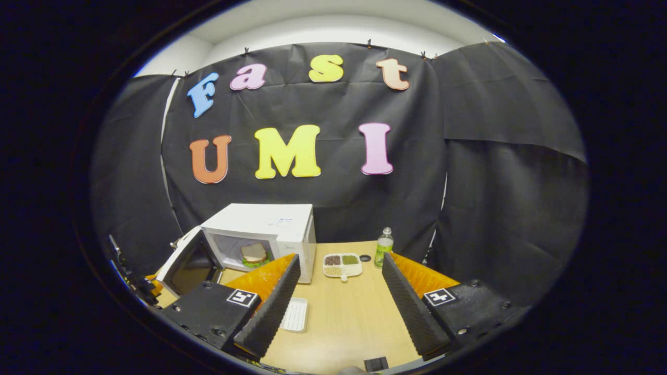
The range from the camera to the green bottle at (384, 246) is 574 mm.
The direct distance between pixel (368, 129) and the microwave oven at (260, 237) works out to 764 mm.
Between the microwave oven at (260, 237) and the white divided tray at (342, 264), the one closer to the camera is the microwave oven.
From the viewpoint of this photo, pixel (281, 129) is 821 mm away.
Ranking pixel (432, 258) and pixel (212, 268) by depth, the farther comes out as pixel (432, 258).
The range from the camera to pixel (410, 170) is 873 mm.
